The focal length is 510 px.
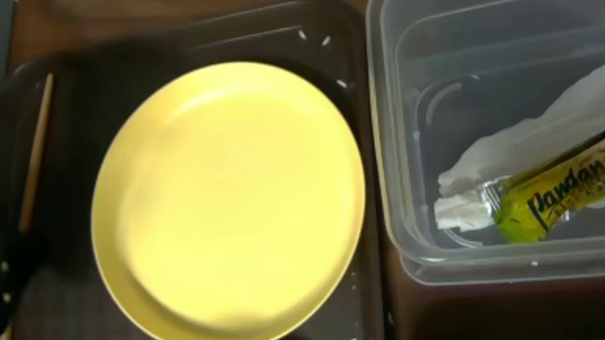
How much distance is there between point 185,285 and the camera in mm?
327

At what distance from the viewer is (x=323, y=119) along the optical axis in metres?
0.321

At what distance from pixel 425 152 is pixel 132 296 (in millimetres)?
207

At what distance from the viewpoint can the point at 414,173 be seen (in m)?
0.304

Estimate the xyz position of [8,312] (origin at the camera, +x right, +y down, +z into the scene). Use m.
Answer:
(-0.179, 0.087, 0.304)

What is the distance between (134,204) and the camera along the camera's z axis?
35.1 cm

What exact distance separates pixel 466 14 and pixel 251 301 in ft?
0.660

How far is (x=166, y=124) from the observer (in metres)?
0.358

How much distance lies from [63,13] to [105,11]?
1.67 inches

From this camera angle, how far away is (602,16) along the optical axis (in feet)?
0.929

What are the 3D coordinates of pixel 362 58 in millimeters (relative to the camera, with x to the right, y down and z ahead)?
(39, -71, 332)

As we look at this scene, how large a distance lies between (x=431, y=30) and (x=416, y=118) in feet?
0.210

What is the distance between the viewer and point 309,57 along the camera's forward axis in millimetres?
349

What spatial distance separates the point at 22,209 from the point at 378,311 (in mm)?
277

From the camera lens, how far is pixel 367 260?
298mm

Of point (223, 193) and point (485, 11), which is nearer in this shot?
point (485, 11)

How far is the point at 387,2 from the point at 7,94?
33.1 cm

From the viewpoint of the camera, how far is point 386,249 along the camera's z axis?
0.299 meters

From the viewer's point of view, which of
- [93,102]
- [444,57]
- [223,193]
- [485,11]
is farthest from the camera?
[93,102]

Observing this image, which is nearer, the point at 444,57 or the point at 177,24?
the point at 444,57

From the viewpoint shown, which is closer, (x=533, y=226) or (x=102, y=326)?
(x=533, y=226)

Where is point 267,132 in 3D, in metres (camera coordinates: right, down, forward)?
(-0.023, -0.024, 0.339)

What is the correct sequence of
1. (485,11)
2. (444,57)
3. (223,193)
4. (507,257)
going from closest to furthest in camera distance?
(485,11) < (507,257) < (444,57) < (223,193)
